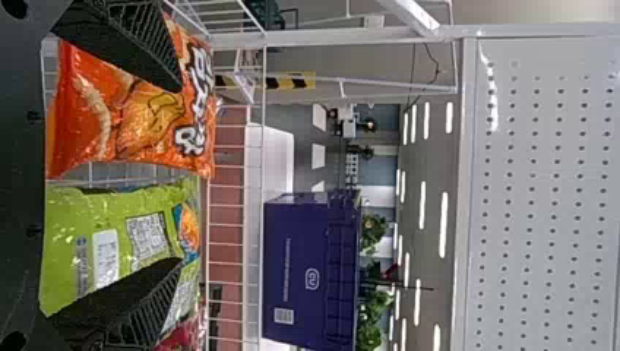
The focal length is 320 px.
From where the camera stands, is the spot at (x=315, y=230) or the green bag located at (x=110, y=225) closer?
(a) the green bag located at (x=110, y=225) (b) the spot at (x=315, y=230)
(a) the green bag located at (x=110, y=225)
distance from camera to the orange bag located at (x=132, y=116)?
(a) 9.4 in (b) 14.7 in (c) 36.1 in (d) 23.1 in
(a) 9.4 in
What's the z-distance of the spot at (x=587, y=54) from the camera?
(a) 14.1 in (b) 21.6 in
(a) 14.1 in
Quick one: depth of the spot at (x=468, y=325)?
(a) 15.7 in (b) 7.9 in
(a) 15.7 in
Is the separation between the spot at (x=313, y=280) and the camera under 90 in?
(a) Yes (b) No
(a) Yes
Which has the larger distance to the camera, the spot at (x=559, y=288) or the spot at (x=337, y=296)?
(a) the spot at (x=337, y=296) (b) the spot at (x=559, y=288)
(a) the spot at (x=337, y=296)
